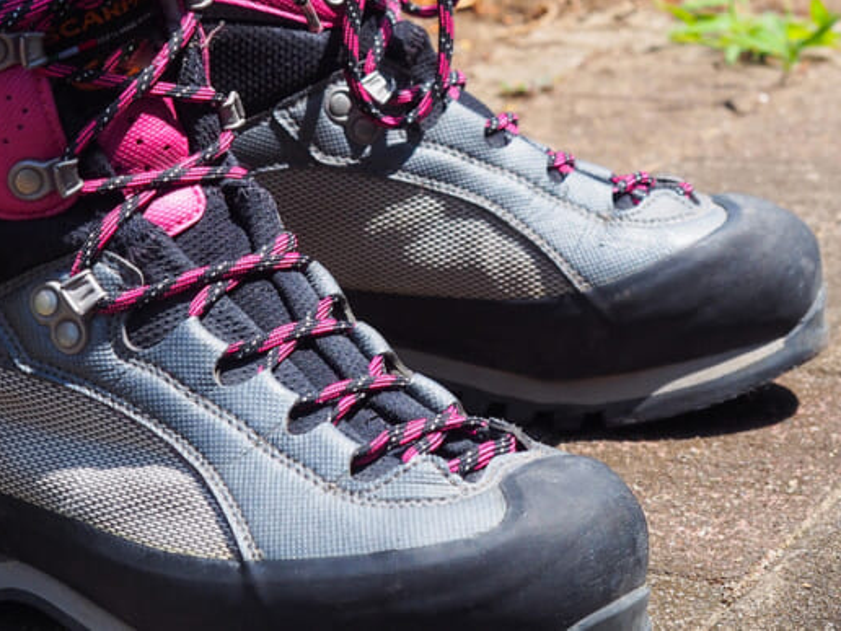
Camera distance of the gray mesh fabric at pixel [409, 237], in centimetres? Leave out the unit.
83.9

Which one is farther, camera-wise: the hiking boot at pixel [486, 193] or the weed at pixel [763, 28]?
weed

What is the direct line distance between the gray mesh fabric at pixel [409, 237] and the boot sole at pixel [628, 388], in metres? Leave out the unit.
0.087

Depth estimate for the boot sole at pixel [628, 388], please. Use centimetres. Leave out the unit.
84.4

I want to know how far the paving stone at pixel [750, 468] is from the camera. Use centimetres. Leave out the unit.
81.4

